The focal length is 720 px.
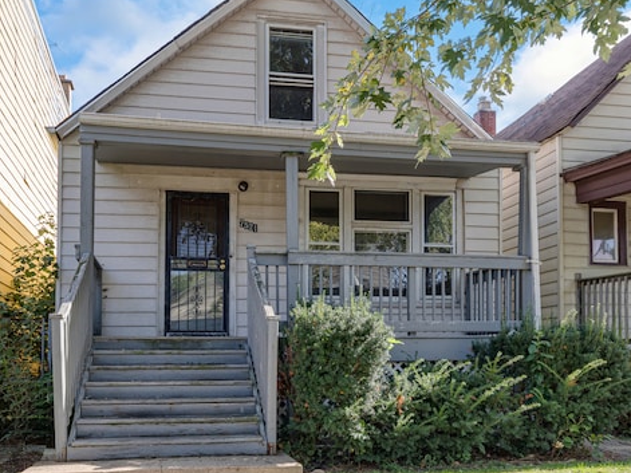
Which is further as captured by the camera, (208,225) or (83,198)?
(208,225)

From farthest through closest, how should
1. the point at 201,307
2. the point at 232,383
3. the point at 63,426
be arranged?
1. the point at 201,307
2. the point at 232,383
3. the point at 63,426

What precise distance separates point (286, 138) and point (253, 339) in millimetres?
2480

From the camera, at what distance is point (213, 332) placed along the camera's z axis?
1021 cm

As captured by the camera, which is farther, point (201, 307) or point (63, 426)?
point (201, 307)

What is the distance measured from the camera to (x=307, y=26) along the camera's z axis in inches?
426

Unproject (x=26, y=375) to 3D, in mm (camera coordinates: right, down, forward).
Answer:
(-3427, 1650, 8435)

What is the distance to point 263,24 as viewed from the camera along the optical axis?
10.6 meters

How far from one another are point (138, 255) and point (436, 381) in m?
4.61

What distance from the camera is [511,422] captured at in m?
7.44

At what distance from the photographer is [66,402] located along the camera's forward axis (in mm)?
6781

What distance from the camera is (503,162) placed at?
31.8 feet

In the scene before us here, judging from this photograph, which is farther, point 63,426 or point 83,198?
point 83,198

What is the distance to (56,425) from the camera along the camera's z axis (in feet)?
21.7

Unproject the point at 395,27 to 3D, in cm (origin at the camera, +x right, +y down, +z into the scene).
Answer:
(59, -154, 533)

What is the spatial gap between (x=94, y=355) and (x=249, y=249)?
7.17 feet

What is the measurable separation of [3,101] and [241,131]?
3.69 meters

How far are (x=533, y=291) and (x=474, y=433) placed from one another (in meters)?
2.64

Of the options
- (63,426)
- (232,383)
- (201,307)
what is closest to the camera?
(63,426)

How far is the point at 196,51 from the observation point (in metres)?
10.4

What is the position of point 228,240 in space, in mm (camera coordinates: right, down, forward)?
(-1254, 58, 10329)

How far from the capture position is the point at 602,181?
11.1m

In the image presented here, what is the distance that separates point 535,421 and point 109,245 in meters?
5.92
